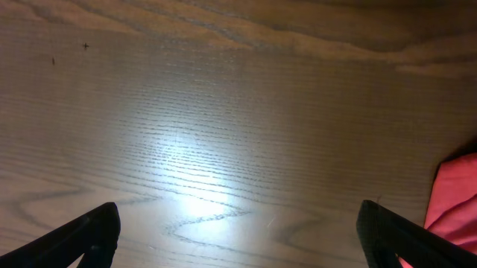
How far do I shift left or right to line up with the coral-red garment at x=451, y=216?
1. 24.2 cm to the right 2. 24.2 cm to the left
1
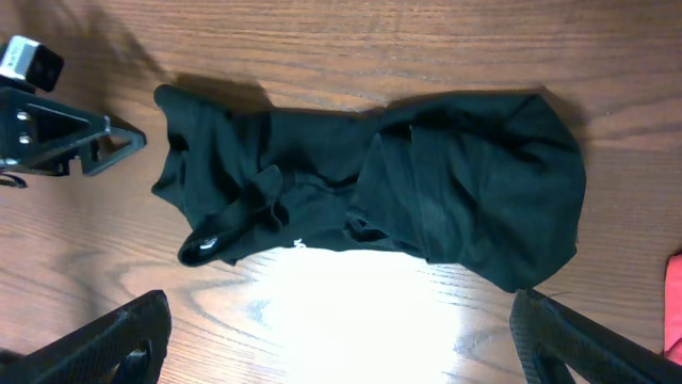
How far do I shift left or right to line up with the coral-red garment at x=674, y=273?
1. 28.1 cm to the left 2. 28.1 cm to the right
2
